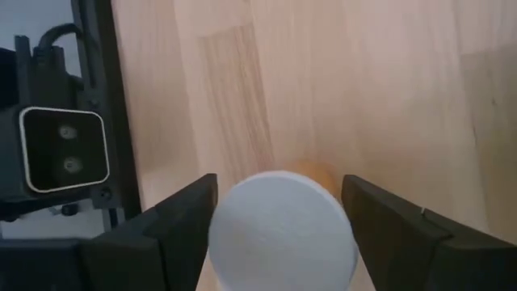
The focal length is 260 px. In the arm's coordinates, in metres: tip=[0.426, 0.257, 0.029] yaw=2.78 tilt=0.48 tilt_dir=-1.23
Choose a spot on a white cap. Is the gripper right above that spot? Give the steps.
White cap: at (281, 226)
Spot straight below the gripper: (284, 190)
Offset right in the picture ~ 0.007 m
Offset up in the picture ~ -0.005 m
Picture right, in the arm's axes = (cos(yaw), sin(yaw)) = (cos(2.78), sin(2.78)) = (-0.935, 0.354)
Picture up, in the arm's axes = (-sin(yaw), cos(yaw)) = (-0.354, -0.935)
Move = offset right * picture right + offset up * picture up = 0.007 * (-0.935, 0.354) + (-0.005) * (-0.354, -0.935) = (-0.005, 0.007) m
Target = tip + move = (0.426, 0.257) + (-0.005, 0.007) = (0.421, 0.264) m
Length of the move = sqrt((-0.005)**2 + 0.007**2) = 0.009 m
Lined up (within 0.02 m)? 0.009 < 0.02, so yes
